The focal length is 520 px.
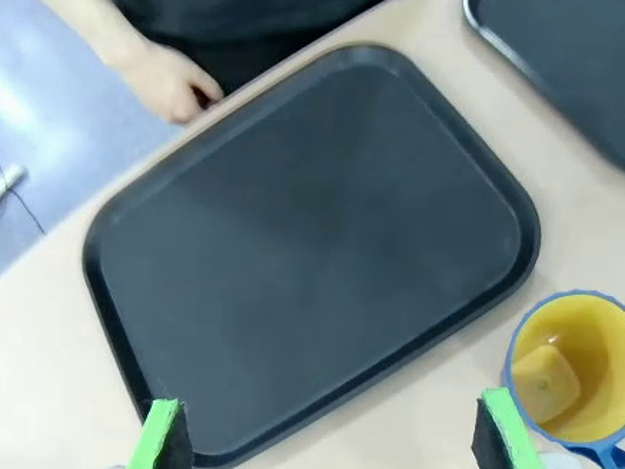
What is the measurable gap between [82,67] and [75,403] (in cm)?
182.4

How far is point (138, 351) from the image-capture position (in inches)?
16.09

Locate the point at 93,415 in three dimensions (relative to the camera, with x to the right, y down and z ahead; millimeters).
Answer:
(-191, 154, 402)

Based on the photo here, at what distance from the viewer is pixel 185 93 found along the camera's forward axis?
516 millimetres

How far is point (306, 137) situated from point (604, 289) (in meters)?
0.270

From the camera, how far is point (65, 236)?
476mm

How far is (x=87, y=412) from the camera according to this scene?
0.405 metres

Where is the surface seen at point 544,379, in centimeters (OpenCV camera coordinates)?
(15.9, 9.8, 32.1)

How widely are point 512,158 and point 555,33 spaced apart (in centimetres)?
14.4

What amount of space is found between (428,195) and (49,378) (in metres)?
0.373

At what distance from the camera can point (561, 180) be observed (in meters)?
0.374

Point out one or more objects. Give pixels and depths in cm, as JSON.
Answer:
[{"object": "trays", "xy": [291, 228], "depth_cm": 41.2}, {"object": "mug", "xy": [579, 371], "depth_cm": 31.2}]

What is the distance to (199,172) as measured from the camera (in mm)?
454

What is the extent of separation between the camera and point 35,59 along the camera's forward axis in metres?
1.997

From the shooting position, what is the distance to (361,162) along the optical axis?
16.41 inches

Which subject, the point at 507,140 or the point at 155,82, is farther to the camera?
the point at 155,82

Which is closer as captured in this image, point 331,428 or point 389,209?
point 331,428

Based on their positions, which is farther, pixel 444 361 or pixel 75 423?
pixel 75 423
